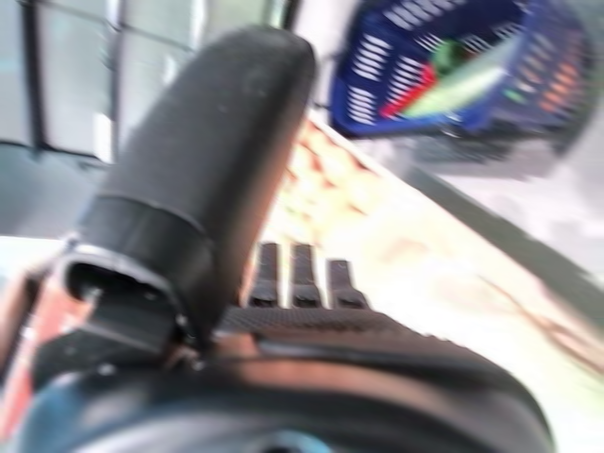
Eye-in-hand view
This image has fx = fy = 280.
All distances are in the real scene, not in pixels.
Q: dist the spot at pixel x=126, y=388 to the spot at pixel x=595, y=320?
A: 29.4 inches
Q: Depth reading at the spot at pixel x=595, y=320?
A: 19.4 inches
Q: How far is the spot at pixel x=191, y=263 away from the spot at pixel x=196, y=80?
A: 1.8 inches
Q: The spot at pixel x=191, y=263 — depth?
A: 2.1 inches
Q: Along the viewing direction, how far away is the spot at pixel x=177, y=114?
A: 2.5 inches
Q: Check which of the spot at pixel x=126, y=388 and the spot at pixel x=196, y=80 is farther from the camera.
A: The spot at pixel x=196, y=80
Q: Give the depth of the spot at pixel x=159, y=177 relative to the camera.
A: 2.2 inches
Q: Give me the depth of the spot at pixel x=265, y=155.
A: 2.8 inches
